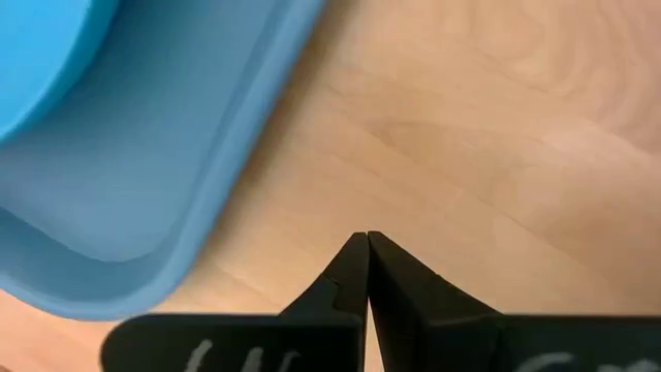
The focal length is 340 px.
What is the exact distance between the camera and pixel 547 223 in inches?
5.21

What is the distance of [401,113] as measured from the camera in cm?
13.3

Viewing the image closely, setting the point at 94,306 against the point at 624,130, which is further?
the point at 94,306

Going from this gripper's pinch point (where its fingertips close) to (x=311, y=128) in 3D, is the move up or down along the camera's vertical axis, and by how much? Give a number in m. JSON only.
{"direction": "up", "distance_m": 0.043}

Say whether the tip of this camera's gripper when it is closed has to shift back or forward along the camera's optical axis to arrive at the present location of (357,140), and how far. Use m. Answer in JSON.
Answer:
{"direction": "forward", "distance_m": 0.029}

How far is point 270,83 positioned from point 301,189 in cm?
4.7

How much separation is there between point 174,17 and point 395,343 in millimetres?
148

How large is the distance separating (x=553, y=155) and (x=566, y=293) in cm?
5.9

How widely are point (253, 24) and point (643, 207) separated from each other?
0.546 feet

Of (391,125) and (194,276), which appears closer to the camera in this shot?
(391,125)

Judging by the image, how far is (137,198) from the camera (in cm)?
16.4

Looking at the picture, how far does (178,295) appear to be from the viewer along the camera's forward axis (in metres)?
0.175

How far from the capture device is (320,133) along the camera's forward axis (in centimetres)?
14.0

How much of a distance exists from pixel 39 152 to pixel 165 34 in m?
0.094

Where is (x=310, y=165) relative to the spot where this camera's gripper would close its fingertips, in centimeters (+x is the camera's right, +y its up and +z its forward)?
(-2.0, 2.8, 3.5)

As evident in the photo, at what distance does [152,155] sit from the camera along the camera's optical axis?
15.6cm

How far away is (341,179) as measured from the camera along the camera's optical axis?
14.4 cm

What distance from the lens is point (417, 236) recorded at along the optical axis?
14.3 cm

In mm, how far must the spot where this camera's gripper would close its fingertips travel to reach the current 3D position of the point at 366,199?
37

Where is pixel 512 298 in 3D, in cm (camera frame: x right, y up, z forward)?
(7.8, -4.7, 14.2)

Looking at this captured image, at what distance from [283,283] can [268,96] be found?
8.8 cm

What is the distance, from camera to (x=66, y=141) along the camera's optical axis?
6.42 inches

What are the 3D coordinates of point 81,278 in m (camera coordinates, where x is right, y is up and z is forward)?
(-0.130, -0.047, 0.172)

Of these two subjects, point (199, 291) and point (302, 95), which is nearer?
point (302, 95)

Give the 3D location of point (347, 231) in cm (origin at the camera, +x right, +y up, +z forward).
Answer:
(0.7, -2.0, 14.9)
